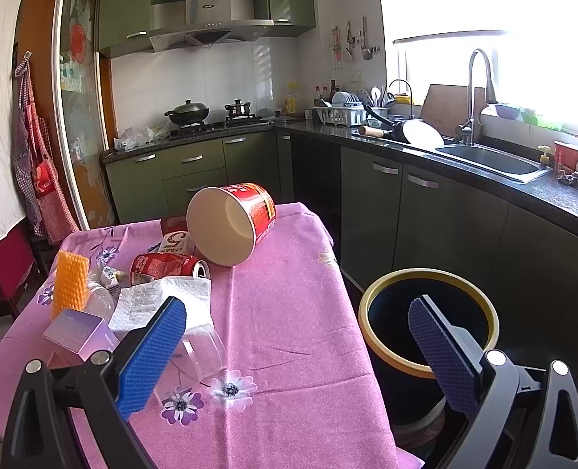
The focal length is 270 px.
Point (406, 379): less than 13 cm from camera? Answer in JSON.
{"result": false}

State how much farther from the camera point (356, 78) is than point (296, 249). I need it in cm. Answer in JSON.
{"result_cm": 121.2}

depth check: point (164, 207) beyond point (497, 237)? Answer in JSON.
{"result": true}

